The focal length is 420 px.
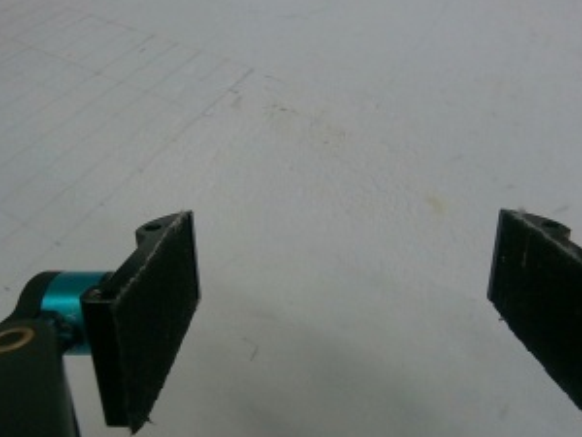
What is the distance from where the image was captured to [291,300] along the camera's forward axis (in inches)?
6.08

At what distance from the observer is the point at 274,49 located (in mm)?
262

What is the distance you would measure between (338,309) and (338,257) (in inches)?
0.89

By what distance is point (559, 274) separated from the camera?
0.08 meters

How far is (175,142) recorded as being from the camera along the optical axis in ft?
0.69

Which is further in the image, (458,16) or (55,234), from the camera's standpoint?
(458,16)

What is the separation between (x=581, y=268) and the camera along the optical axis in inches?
2.82

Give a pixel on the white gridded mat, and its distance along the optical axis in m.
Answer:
[326, 134], 0.211 m

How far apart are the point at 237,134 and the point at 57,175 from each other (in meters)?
0.09

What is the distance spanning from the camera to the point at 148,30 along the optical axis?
0.28m

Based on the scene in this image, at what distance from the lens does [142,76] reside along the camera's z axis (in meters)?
0.24

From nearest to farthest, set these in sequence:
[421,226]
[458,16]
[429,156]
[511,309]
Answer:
[511,309] < [421,226] < [429,156] < [458,16]

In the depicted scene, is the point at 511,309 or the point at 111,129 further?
the point at 111,129

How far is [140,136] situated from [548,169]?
0.20m

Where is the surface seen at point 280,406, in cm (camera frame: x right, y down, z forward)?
(-0.3, 5.9, 13.1)

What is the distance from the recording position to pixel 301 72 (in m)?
0.24

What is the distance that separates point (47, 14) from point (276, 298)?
0.903 ft

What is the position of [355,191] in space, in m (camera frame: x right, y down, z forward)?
(0.029, -0.012, 0.186)
